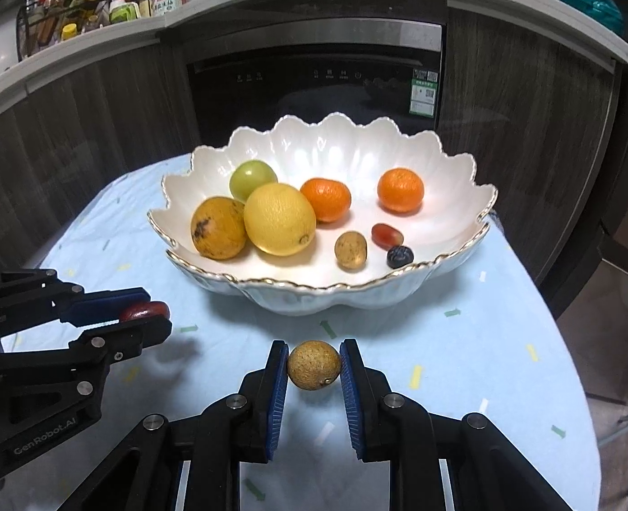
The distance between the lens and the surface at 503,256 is 21.5cm.
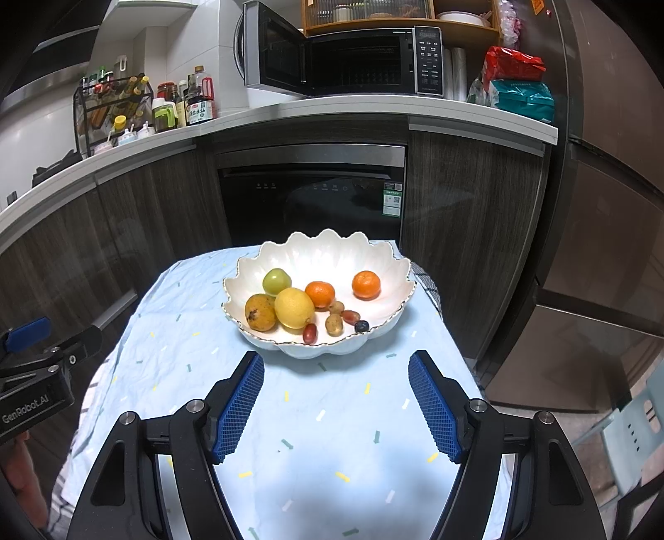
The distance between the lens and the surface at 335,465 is 21.0cm.
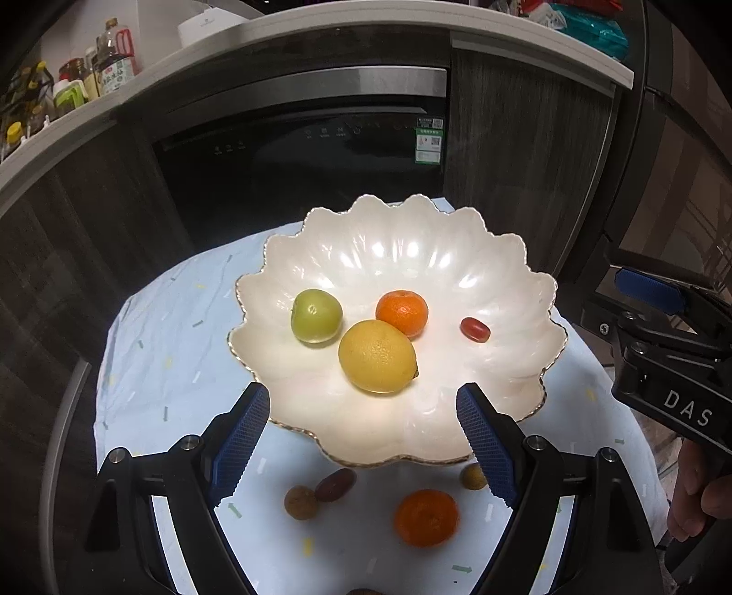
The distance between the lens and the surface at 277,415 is 16.6cm.
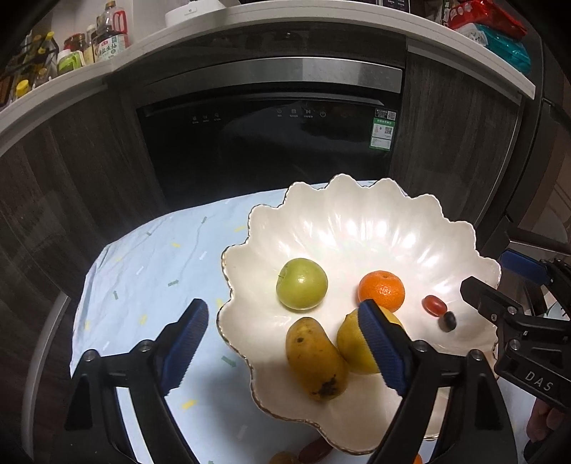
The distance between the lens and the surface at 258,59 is 29.1cm.
